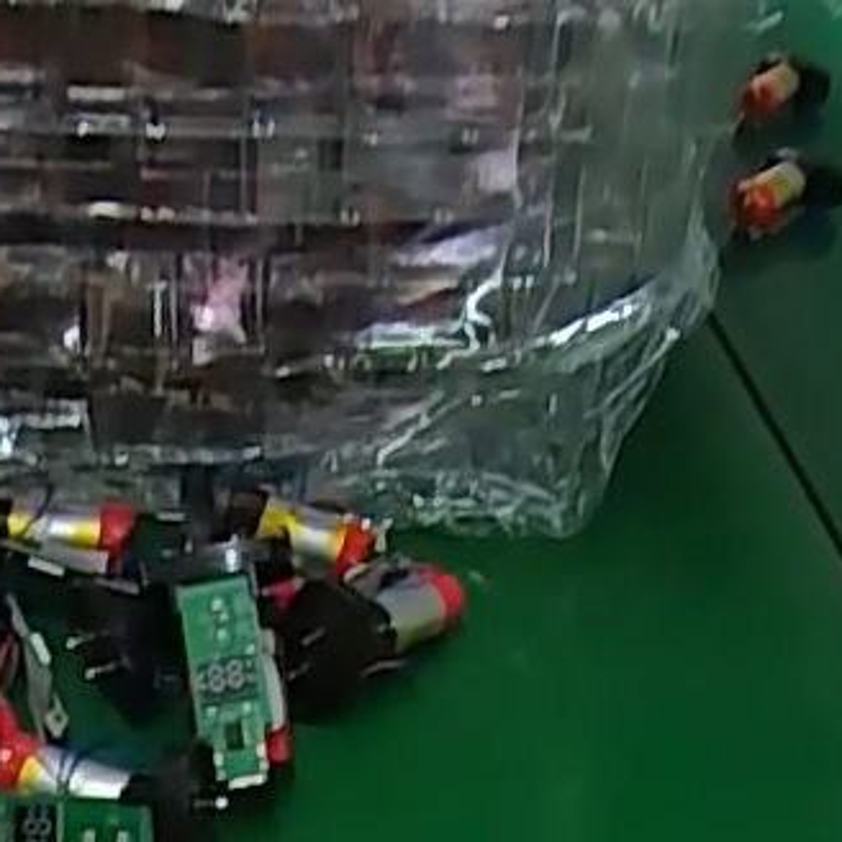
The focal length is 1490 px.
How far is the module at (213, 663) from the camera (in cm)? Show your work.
Edges: (195, 549), (263, 785)
Real size ≈ 5.0 cm
Size in pixels = √((263 - 195)² + (785 - 549)²) = 246 px
Depth = focal length · real size / size in pixels = 1490 · 5.0 / 246 = 30.3 cm
